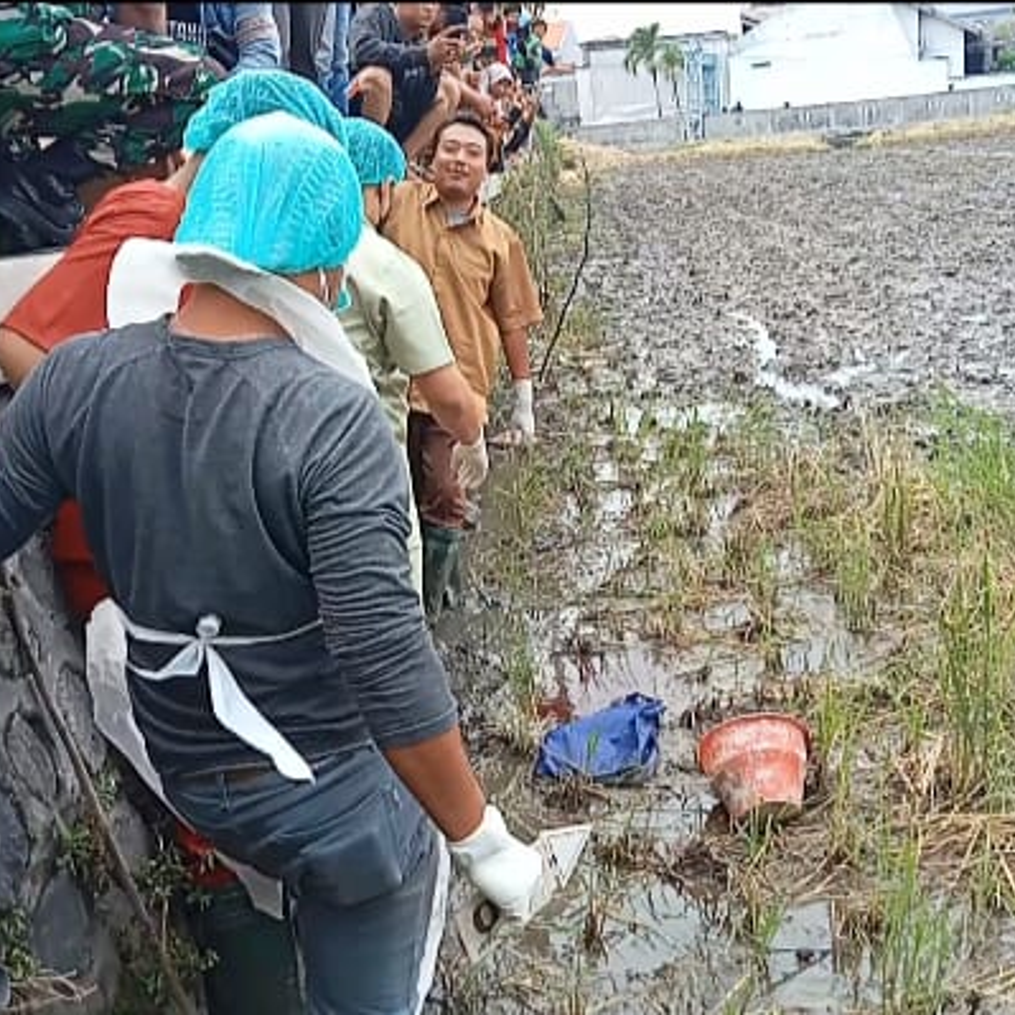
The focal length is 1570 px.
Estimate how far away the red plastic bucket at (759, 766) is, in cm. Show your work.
Endpoints: (696, 763), (810, 763)
Physical size ≈ 23.5 cm
Size in pixels = 810 - 696 = 114 px
Depth = focal length * physical size / size in pixels = 1570 * 23.5 / 114 = 323.6 cm
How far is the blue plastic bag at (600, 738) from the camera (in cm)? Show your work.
Endpoints: (540, 741), (659, 741)
Physical size ≈ 26.6 cm
Size in pixels = 659 - 540 = 119 px
Depth = focal length * physical size / size in pixels = 1570 * 26.6 / 119 = 350.9 cm
